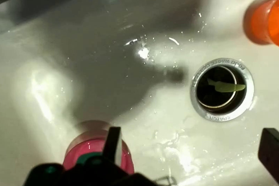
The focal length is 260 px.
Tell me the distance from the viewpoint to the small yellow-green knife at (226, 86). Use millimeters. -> 456 millimeters.
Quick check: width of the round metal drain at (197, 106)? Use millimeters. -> 112 millimeters.
